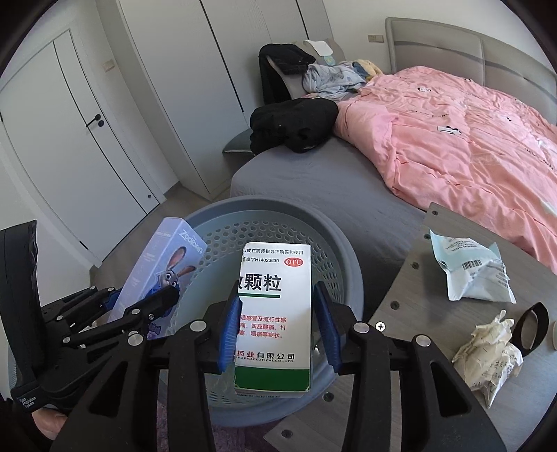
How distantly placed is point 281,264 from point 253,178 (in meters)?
0.555

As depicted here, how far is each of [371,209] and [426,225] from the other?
0.221 m

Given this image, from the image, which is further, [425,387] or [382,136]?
[382,136]

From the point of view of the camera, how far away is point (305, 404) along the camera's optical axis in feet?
0.387

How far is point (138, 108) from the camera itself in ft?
3.842

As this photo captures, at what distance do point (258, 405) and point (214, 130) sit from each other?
1.454 meters

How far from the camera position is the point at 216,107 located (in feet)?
3.891

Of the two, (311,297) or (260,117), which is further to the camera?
(260,117)

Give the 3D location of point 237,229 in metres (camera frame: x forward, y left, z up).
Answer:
(0.310, 0.060, 0.005)

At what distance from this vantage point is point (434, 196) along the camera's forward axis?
35.2 centimetres

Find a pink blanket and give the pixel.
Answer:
[469, 146]

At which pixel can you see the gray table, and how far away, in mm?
(410,278), 173 mm

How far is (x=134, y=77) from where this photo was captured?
84.3 cm

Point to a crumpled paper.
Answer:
(487,358)

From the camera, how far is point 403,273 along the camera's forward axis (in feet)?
0.587

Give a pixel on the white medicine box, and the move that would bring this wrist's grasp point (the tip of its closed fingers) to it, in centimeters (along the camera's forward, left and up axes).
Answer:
(275, 313), offset (-3.0, 0.3, -0.3)

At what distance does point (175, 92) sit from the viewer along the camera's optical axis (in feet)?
3.098

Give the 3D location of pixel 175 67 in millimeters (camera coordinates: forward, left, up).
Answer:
(857, 599, 960)

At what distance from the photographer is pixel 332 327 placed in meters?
0.077

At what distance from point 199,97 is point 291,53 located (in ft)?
2.272

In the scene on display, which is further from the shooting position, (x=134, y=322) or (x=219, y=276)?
(x=219, y=276)
